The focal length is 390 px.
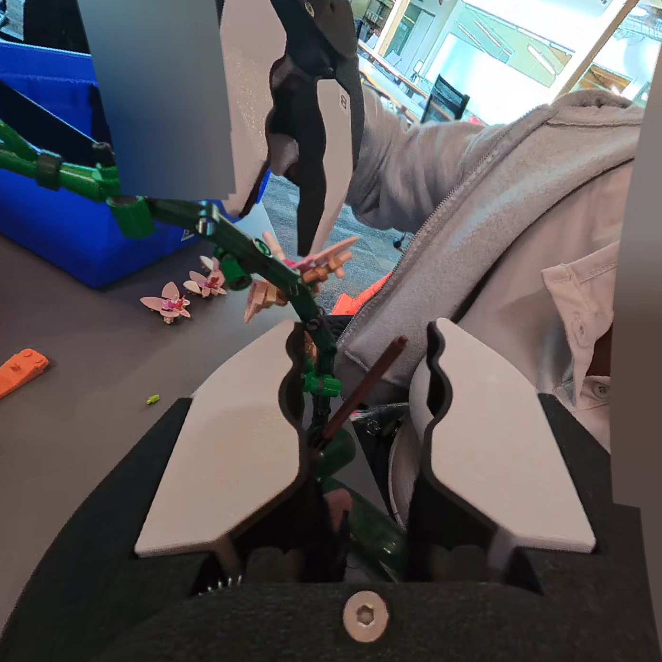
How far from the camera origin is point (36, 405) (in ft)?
0.908

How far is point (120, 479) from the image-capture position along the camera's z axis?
0.076 meters

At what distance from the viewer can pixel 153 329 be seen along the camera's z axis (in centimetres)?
36.9

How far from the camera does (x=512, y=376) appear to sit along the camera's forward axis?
94 millimetres

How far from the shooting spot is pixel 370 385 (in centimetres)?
15.9

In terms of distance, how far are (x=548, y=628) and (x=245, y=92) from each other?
0.163 meters

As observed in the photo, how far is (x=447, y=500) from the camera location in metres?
0.066

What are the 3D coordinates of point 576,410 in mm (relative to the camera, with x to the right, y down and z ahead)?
(196, 64, 285)

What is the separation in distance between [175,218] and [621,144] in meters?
0.369

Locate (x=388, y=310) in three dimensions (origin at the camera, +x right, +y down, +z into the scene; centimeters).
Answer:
(6.6, -2.1, 42.1)

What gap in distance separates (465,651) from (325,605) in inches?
0.71

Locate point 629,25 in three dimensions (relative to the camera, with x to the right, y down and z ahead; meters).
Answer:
(3.297, -3.337, 4.100)

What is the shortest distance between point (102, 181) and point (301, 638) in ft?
0.314

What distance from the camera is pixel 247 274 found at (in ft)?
0.391

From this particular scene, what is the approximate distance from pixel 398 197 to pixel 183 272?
0.835ft

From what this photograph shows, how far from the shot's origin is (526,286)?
333mm

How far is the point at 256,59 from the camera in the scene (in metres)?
0.148

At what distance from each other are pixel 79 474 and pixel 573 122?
0.480 metres
